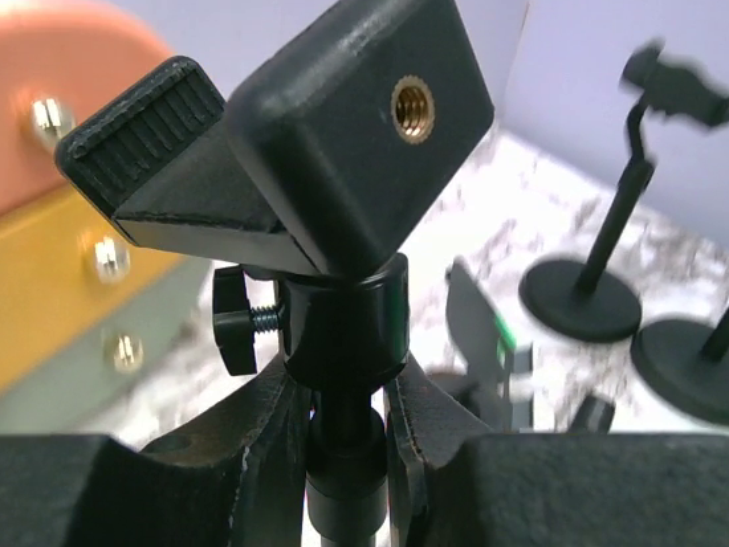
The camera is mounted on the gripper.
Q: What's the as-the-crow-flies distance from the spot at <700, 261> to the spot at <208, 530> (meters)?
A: 0.642
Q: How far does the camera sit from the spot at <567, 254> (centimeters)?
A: 55.1
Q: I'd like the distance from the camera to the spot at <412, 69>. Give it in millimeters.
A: 68
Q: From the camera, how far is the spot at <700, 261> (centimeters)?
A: 56.5
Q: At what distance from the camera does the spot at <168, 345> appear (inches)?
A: 16.2
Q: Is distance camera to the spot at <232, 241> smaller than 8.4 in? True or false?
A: true
